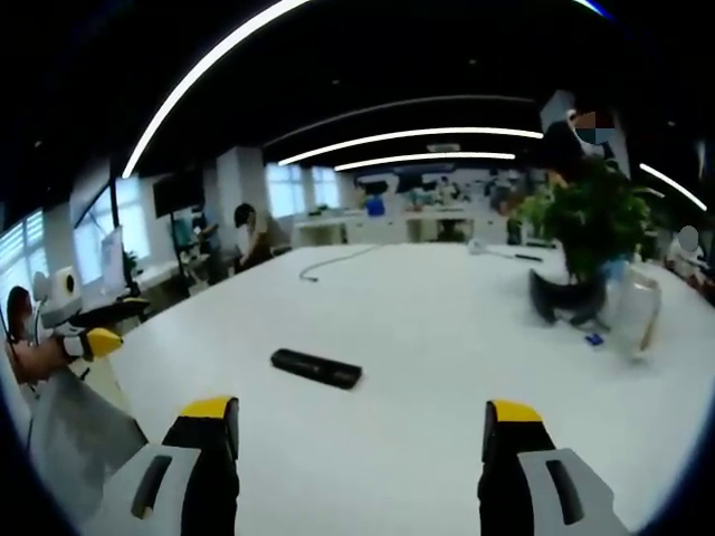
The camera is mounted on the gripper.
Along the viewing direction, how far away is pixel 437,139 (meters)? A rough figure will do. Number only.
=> 3.9
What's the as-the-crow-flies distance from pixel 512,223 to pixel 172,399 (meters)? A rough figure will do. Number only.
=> 2.8
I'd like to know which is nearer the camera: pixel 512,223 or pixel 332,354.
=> pixel 332,354
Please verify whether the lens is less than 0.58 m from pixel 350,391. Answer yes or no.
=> Yes.
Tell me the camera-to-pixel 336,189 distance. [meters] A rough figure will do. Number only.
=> 4.7
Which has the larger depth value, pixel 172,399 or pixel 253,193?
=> pixel 253,193
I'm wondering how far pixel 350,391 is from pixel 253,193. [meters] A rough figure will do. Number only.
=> 3.8
